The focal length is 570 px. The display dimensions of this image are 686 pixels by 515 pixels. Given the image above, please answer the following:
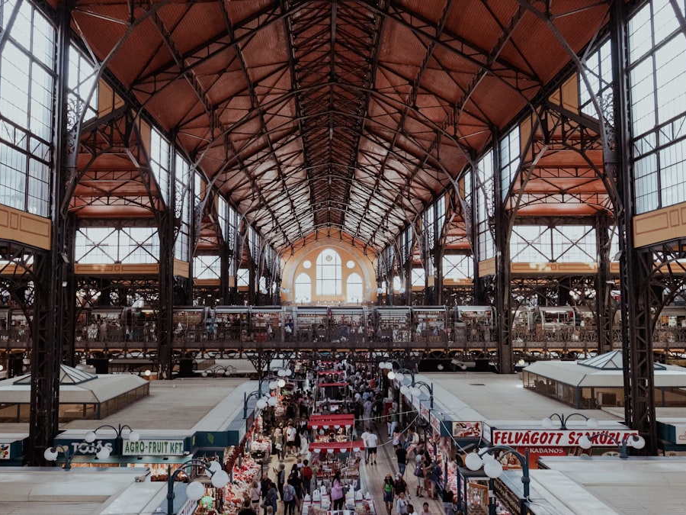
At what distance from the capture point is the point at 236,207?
48.4 metres

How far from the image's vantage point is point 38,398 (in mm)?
16061

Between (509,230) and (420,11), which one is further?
(509,230)

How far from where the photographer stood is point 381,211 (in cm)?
5991

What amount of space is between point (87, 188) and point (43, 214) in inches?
655

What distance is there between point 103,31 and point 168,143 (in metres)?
10.5

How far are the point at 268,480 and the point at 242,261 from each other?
47552mm

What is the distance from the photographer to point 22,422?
17.2 m

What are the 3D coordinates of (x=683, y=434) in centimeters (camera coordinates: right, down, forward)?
(911, 474, 1543)

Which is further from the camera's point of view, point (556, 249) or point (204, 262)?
point (204, 262)

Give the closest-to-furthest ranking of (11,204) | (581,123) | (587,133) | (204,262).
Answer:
(11,204) < (581,123) < (587,133) < (204,262)

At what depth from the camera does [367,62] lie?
29741 mm

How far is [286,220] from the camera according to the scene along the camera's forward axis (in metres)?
66.0

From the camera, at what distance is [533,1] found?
20117 mm

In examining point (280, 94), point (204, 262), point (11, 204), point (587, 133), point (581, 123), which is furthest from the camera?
point (204, 262)

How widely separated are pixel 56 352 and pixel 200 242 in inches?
1195

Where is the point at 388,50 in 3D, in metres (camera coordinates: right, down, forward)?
(2.17, -9.92, 27.47)

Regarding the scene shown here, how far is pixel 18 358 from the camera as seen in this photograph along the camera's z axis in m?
33.4

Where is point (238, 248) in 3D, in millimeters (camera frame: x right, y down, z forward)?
(-8689, -757, 47189)

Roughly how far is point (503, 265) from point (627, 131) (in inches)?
507

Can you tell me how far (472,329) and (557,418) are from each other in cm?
1470

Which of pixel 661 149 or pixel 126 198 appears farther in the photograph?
pixel 126 198

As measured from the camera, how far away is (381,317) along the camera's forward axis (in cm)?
3529
